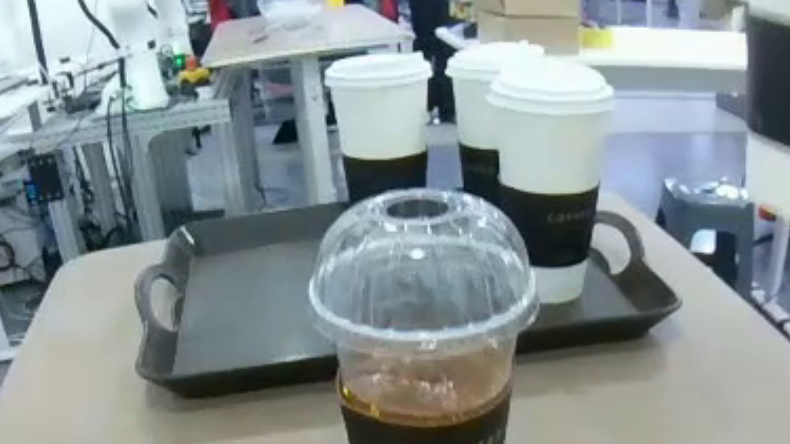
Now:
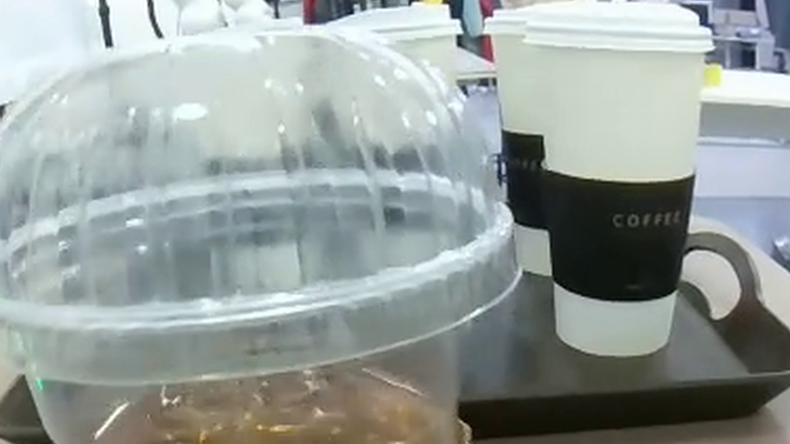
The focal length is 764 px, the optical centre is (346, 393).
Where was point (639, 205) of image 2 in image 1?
[564, 207]
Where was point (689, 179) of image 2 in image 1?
[596, 188]
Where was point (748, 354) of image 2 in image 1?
[636, 298]
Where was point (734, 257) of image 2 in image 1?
[626, 230]
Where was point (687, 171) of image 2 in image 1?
[595, 183]
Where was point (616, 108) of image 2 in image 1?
[550, 148]
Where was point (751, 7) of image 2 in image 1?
out of view
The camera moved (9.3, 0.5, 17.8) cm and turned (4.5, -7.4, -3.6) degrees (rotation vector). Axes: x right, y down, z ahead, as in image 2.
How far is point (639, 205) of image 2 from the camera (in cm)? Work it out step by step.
In image 1: (564, 207)
Lens distortion: too large to triangulate
Depth by eye ≈ 32.1 cm
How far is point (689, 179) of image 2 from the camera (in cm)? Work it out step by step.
In image 1: (596, 188)
Lens distortion: too large to triangulate
Depth by eye ≈ 32.4 cm
